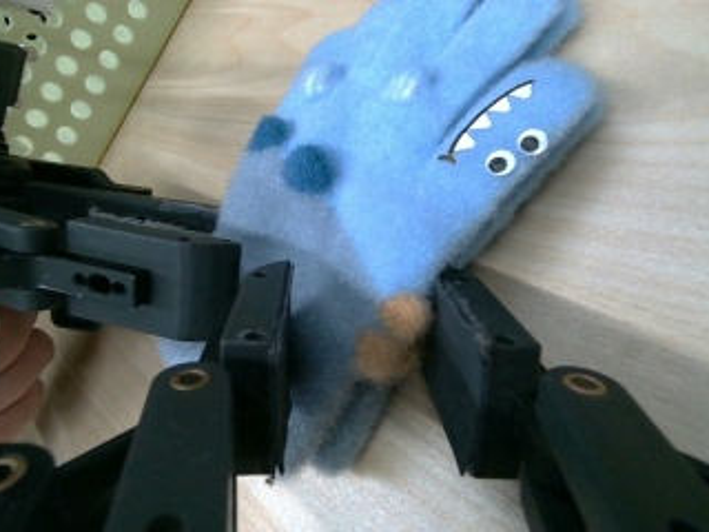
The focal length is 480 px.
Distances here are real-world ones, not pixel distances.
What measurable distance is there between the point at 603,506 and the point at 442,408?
0.123ft

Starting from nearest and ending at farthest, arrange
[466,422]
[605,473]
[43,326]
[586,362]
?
[605,473]
[466,422]
[586,362]
[43,326]

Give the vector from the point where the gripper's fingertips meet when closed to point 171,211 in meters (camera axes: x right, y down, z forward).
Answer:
(-0.056, -0.024, 0.034)

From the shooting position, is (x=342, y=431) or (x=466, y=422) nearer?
(x=466, y=422)

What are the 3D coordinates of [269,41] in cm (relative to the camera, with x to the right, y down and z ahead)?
(-3.6, -9.5, 20.0)

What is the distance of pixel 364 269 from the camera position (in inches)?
4.30

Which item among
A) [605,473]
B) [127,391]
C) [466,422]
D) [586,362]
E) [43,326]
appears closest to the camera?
[605,473]

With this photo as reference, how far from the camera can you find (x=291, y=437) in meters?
0.106

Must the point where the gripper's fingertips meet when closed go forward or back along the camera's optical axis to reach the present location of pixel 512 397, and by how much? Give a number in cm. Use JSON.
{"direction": "back", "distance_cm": 4.2}

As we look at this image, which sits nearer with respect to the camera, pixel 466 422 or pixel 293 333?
pixel 466 422

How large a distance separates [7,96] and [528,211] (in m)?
0.182

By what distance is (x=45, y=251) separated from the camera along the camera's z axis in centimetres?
10.6

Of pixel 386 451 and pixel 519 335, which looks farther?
pixel 386 451

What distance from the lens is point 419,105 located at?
0.115m

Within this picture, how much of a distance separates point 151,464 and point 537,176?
3.71 inches

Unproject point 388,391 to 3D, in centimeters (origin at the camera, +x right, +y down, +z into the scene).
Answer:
(0.8, 2.9, 11.2)

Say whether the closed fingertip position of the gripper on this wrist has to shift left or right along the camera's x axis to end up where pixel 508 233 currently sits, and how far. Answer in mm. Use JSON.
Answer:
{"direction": "right", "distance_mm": 36}

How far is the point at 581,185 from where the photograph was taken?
0.354 ft

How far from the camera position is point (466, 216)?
106 millimetres

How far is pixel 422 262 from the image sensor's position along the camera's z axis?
0.339ft

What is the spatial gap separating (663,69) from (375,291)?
0.251 feet

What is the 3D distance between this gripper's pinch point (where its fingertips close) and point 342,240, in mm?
13

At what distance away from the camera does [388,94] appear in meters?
0.119

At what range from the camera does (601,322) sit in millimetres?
96

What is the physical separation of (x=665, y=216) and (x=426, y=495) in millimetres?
73

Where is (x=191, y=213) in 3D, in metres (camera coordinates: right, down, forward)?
(-0.050, -0.016, 0.143)
